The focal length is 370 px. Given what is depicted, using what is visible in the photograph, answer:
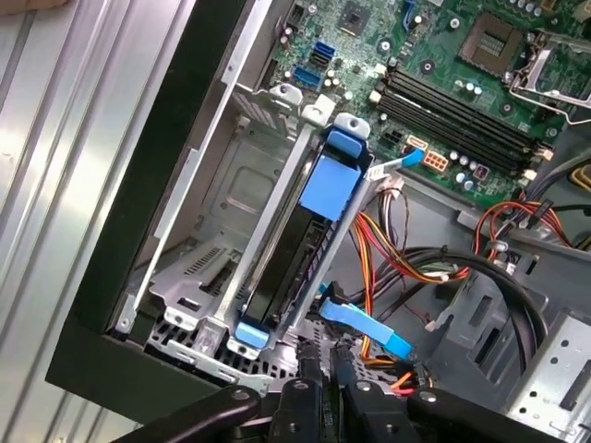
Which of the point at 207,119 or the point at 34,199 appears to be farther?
the point at 34,199

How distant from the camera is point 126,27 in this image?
326 mm

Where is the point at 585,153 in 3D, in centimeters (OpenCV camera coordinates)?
(24.9, -6.2, 31.0)

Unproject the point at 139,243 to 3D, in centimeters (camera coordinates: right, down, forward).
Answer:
(-7.2, 0.8, 16.9)

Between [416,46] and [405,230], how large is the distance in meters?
0.160

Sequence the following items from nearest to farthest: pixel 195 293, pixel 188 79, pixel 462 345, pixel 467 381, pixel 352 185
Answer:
pixel 188 79, pixel 352 185, pixel 195 293, pixel 467 381, pixel 462 345

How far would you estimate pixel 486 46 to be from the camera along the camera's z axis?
308 millimetres

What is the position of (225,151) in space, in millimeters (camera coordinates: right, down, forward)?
(-64, -68, 335)

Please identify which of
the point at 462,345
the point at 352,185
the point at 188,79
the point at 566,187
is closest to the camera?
the point at 188,79

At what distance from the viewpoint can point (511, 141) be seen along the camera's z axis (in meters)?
0.313

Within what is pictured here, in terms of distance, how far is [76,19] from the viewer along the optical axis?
32.3 cm

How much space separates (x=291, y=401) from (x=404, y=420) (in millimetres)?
31

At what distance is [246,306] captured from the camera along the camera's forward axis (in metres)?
0.195

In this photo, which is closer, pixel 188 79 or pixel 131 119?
pixel 188 79

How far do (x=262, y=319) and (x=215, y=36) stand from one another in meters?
0.138

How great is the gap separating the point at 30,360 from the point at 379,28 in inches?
18.29

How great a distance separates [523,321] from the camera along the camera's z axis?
234 mm

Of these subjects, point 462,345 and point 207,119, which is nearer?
point 207,119

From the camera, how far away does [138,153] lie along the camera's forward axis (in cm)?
16.3

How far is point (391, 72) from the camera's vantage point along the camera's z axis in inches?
11.84

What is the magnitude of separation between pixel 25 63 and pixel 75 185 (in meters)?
0.116

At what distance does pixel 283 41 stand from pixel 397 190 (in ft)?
0.507

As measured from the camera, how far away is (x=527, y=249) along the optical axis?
286mm
